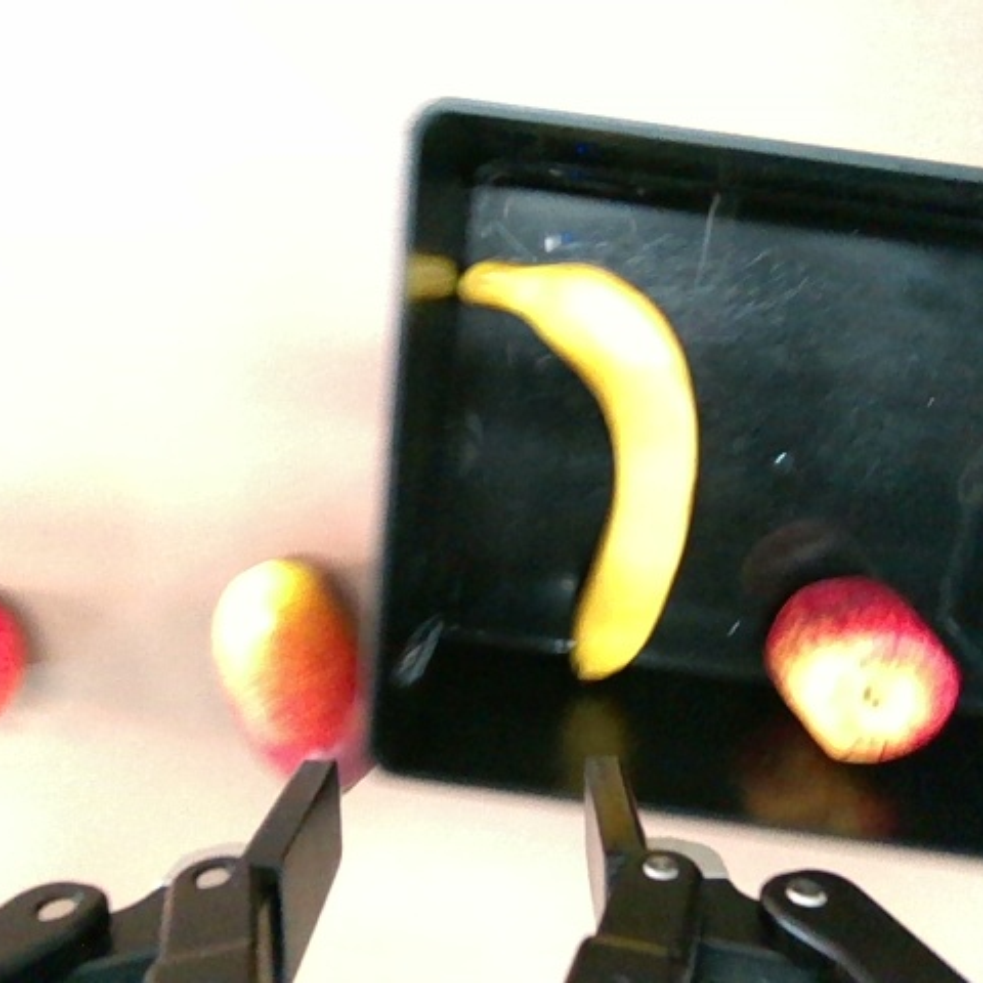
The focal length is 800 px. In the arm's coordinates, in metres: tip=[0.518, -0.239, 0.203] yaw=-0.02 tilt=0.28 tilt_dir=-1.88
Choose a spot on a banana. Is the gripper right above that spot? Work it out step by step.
Banana: at (594, 318)
Where the gripper would land: (526, 473)
Error right in the image ≈ 0.030 m
Error up in the image ≈ 0.074 m
Image right, in the arm's axes = (cos(yaw), sin(yaw)) = (cos(-0.02), sin(-0.02)) = (1.000, -0.020)
Image up, in the arm's axes = (-sin(yaw), cos(yaw)) = (0.020, 1.000)
Move = error right × image right + error up × image up = 0.030 × (1.000, -0.020) + 0.074 × (0.020, 1.000) = (0.031, 0.073) m
Goal = tip + move = (0.518, -0.239) + (0.031, 0.073) = (0.549, -0.166) m
Length of the move = √(0.031² + 0.073²) = 0.079 m
Lined up (within 0.02 m)? 0.079 ≥ 0.02, so no
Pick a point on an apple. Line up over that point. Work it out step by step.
Apple: at (867, 676)
Where the gripper would land: (526, 473)
Error right in the image ≈ 0.142 m
Error up in the image ≈ -0.066 m
Image right, in the arm's axes = (cos(yaw), sin(yaw)) = (cos(-0.02), sin(-0.02)) = (1.000, -0.020)
Image up, in the arm's axes = (-sin(yaw), cos(yaw)) = (0.020, 1.000)
Move = error right × image right + error up × image up = 0.142 × (1.000, -0.020) + (-0.066) × (0.020, 1.000) = (0.141, -0.069) m
Goal = tip + move = (0.518, -0.239) + (0.141, -0.069) = (0.659, -0.308) m
Length of the move = √(0.141² + (-0.069)²) = 0.157 m
Lined up to begin with (within 0.02 m)? 0.157 ≥ 0.02, so no
